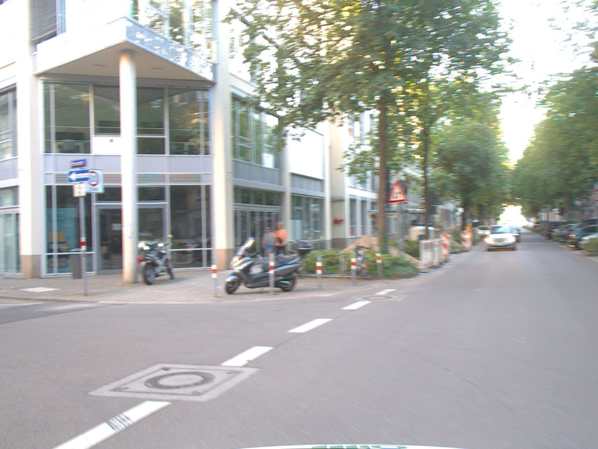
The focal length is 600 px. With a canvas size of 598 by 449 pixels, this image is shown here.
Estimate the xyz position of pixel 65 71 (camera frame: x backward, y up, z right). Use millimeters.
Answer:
(-20693, 4904, -7841)

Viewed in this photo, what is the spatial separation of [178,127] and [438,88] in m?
11.7

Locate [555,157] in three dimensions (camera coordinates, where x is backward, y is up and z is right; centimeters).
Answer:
(-4167, 447, 1810)

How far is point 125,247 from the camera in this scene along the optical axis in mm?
18137

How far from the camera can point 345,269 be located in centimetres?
1968

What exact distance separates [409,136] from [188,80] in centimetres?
1128

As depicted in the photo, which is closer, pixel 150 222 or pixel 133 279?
pixel 133 279

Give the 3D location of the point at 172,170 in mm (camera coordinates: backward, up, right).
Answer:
(-22002, 1845, -4567)

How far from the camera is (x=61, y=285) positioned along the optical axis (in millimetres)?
18411

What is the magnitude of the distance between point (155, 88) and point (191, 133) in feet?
18.8

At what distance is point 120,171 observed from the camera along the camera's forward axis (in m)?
21.6

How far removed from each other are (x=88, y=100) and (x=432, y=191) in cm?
2072

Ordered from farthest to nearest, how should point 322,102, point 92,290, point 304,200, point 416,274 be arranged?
point 304,200, point 416,274, point 322,102, point 92,290

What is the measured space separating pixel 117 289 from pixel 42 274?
549cm

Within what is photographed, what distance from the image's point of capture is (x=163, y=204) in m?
21.9

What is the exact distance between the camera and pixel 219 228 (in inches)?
879

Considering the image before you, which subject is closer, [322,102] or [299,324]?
[299,324]

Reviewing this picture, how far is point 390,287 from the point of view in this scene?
15.8 meters

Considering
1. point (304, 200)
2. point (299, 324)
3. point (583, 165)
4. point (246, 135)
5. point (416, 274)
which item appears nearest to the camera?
point (299, 324)

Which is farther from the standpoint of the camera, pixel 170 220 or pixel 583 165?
pixel 583 165

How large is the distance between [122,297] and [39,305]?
199 cm

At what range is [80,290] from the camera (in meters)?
16.8

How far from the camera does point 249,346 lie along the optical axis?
7.70 meters
